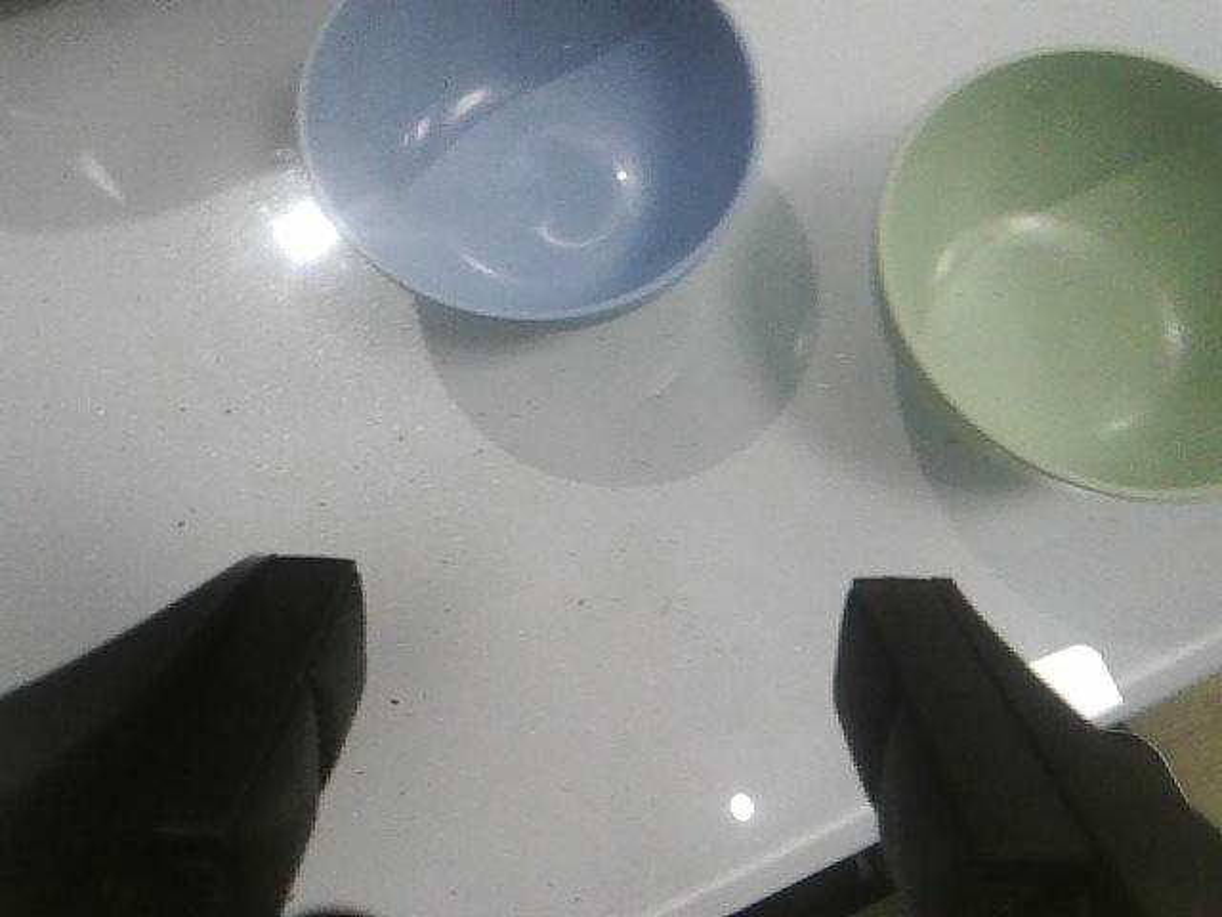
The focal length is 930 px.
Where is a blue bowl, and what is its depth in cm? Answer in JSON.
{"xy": [537, 161], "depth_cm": 33.3}
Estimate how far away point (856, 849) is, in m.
0.27
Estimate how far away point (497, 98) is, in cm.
33.5
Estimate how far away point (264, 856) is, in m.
0.08
